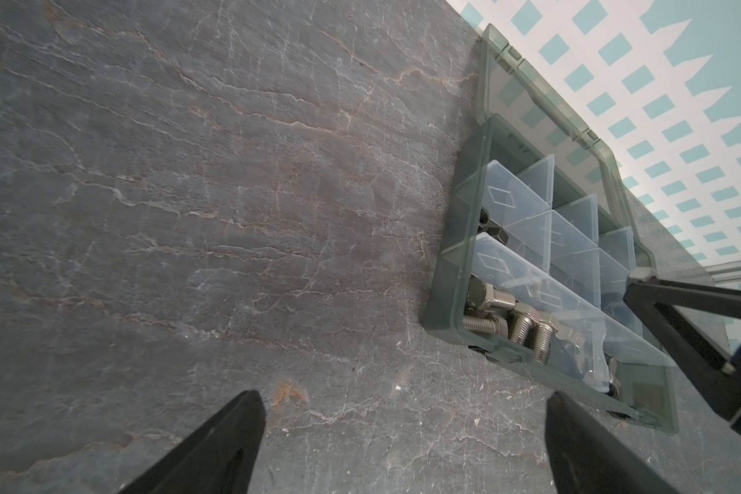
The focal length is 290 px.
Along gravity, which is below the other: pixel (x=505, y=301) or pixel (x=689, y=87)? pixel (x=505, y=301)
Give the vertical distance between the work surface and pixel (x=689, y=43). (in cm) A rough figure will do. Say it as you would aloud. fourteen centimetres
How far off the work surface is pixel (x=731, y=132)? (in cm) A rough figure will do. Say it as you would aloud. thirteen centimetres
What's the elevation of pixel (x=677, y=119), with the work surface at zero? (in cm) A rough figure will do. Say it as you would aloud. nine centimetres
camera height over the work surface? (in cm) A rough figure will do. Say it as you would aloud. nineteen centimetres
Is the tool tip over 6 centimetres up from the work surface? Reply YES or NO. YES
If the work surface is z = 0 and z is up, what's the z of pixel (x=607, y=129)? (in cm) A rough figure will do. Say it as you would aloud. two centimetres
